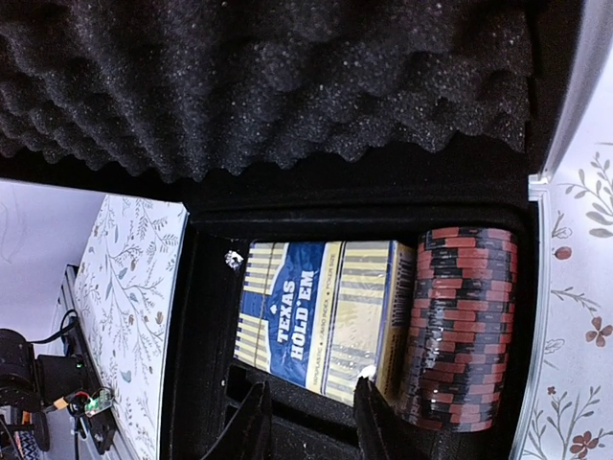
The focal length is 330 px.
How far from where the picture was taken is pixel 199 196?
190 mm

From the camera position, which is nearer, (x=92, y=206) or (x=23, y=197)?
(x=23, y=197)

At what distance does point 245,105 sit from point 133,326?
0.905 ft

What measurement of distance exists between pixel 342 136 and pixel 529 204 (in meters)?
0.074

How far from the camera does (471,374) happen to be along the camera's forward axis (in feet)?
0.287

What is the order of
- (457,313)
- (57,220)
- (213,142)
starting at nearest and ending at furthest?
(457,313) < (213,142) < (57,220)

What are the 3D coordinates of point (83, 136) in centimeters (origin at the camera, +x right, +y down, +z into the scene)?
(-9.4, -3.9, 11.1)

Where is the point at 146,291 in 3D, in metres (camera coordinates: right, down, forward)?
(-0.152, 0.059, 0.277)

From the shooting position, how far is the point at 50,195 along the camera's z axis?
15.40 inches

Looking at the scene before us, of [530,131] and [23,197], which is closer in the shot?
[530,131]

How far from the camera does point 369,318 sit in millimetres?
116

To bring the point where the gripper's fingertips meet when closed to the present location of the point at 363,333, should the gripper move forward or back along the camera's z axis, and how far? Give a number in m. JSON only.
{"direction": "forward", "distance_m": 0.023}

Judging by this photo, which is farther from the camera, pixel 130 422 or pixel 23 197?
pixel 23 197

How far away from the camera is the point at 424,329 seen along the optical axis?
0.333ft

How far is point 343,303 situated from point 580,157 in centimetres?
12.9

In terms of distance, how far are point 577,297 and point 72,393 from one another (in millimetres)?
433

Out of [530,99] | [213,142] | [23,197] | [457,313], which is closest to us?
[530,99]

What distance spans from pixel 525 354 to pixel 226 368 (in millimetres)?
169

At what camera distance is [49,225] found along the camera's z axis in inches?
16.09

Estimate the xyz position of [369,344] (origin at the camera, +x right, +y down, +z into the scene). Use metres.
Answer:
(0.022, 0.043, 0.114)

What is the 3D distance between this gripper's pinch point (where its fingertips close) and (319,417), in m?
0.072

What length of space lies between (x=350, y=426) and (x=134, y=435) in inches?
9.62

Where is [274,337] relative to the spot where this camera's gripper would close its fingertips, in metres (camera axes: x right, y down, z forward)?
(-0.017, -0.001, 0.055)

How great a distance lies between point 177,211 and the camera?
0.906 feet

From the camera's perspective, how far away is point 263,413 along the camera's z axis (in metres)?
0.082

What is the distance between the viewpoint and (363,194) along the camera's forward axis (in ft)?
0.428

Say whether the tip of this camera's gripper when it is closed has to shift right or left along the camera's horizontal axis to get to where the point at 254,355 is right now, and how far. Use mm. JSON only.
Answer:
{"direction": "left", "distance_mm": 29}
